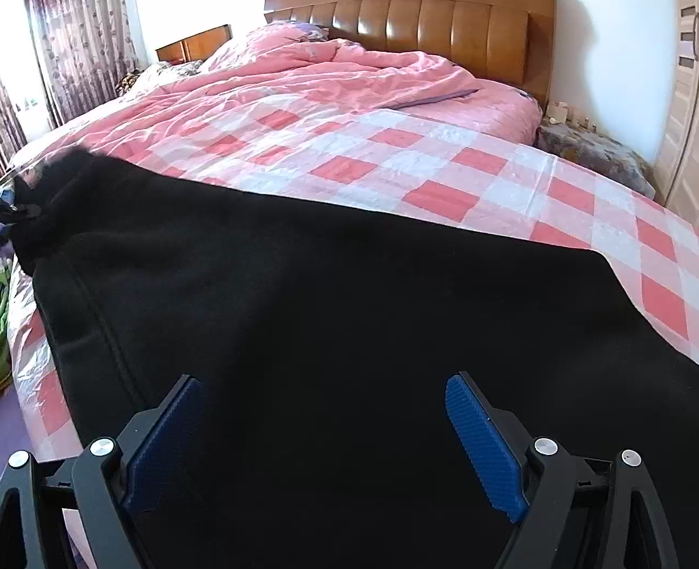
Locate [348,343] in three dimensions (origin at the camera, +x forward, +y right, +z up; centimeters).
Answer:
(18.0, -0.1, -3.2)

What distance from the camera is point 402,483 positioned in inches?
4.95

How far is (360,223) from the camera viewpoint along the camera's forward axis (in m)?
0.224

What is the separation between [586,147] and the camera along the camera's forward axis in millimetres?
986

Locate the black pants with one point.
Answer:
[351,321]

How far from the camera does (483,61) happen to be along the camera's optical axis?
116.7 centimetres

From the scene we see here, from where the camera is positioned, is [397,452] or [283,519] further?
[397,452]

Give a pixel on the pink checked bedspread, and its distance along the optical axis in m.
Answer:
(459,170), 0.328 m

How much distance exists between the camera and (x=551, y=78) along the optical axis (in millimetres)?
1154

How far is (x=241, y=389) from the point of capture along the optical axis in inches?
6.40

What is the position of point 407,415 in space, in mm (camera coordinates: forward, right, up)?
(149, 28, -62)

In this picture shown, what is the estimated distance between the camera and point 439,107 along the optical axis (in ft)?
2.848

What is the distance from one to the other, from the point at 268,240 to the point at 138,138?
1.864 ft

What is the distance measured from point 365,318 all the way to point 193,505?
13.7cm

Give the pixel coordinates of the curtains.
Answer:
(71, 34)

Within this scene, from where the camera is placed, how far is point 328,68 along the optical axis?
3.480 feet

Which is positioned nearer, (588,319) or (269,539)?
(269,539)

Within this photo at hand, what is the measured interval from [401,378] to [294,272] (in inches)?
3.80

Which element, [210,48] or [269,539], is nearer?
[269,539]

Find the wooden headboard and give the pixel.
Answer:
(432, 24)

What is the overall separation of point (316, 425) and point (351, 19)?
1.980 m
